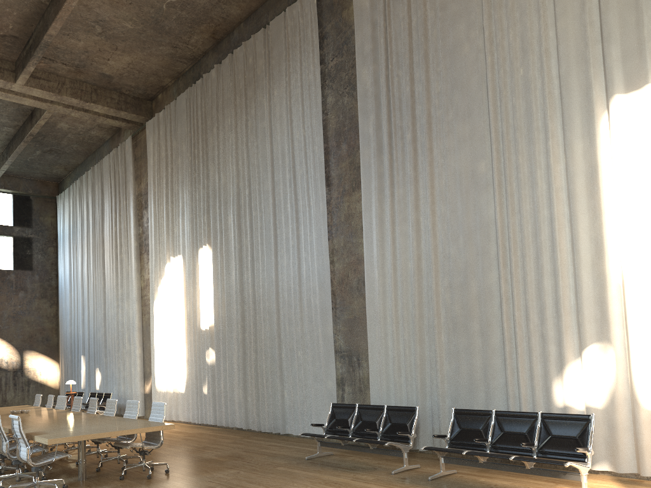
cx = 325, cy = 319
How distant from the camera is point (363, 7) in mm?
9678

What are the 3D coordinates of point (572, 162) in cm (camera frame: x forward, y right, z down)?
(686, 303, -192)

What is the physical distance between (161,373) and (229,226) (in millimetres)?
4998

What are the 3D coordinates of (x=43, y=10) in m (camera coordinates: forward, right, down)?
(12.12, -6.12, -6.71)

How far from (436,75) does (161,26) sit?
765 cm

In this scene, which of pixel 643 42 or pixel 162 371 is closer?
pixel 643 42

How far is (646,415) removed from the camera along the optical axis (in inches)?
244

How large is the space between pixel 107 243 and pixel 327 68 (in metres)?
11.1

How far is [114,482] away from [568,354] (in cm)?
618

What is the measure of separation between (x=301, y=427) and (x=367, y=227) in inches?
159

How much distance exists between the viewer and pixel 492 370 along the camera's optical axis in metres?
7.69

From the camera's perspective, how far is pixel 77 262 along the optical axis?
20821mm

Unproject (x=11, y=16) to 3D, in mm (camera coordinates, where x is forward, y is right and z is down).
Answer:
(12271, -6905, -6665)

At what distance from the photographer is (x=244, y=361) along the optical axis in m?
12.3

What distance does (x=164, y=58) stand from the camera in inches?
561

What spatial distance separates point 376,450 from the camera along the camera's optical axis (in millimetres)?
7900

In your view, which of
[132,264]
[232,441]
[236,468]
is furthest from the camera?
[132,264]

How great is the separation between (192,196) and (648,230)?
10820mm

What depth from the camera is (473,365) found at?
791 centimetres

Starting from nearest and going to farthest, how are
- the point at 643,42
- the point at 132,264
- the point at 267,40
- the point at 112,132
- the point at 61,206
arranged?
the point at 643,42, the point at 267,40, the point at 132,264, the point at 112,132, the point at 61,206

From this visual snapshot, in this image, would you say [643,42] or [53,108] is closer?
[643,42]

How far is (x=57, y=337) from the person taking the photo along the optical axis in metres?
23.2

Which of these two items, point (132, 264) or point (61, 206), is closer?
point (132, 264)
